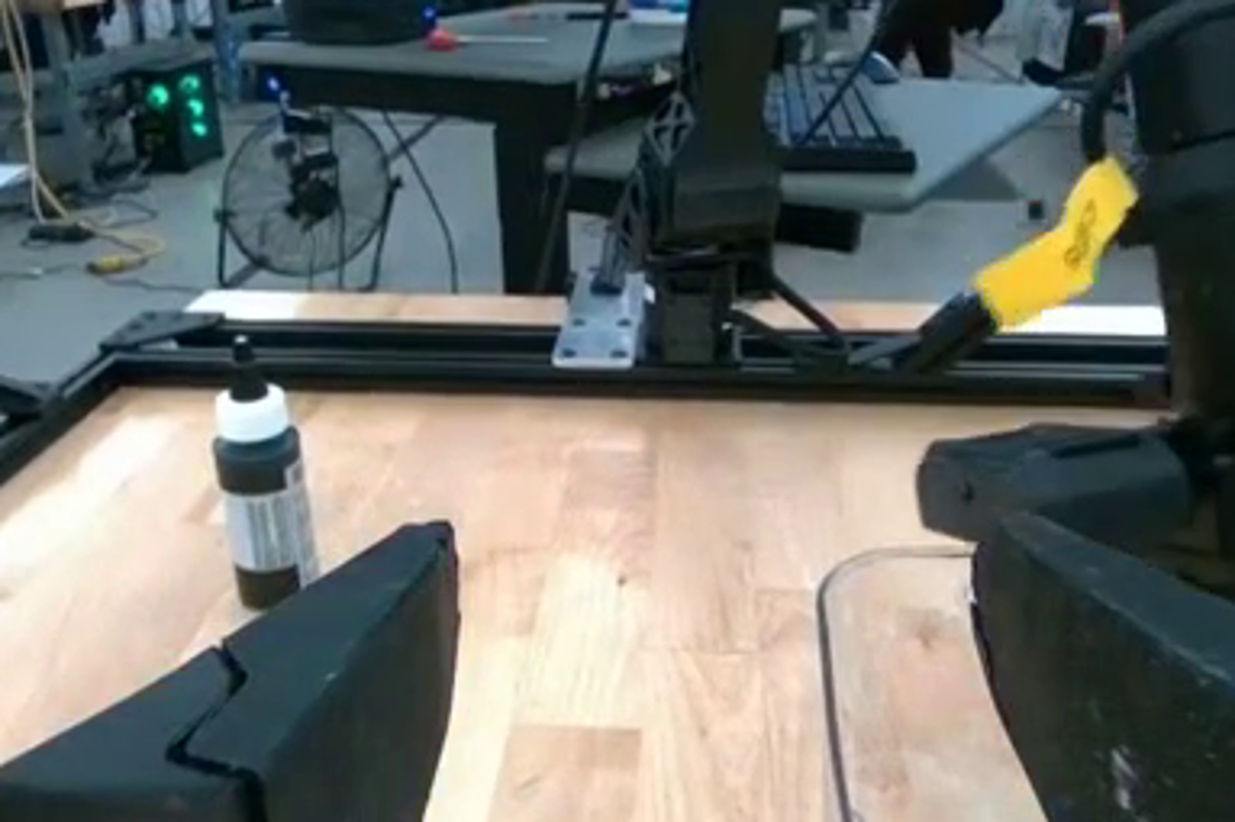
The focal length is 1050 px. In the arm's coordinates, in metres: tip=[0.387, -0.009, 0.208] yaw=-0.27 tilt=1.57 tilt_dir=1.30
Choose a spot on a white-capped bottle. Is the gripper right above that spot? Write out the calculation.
White-capped bottle: pixel (256, 485)
Going straight down, the gripper lands: below the picture
Error right in the picture ≈ -0.156 m
Error up in the picture ≈ 0.284 m
Picture right, in the arm's axes = (cos(yaw), sin(yaw)) = (cos(-0.27), sin(-0.27)) = (0.964, -0.267)
Picture up, in the arm's axes = (-sin(yaw), cos(yaw)) = (0.267, 0.964)
Move = error right · picture right + error up · picture up = -0.156 · (0.964, -0.267) + 0.284 · (0.267, 0.964) = (-0.075, 0.315) m
Goal = tip + move = (0.387, -0.009) + (-0.075, 0.315) = (0.312, 0.306) m
Length of the move = √((-0.075)² + 0.315²) = 0.324 m
Lined up (within 0.02 m)? 0.324 ≥ 0.02, so no
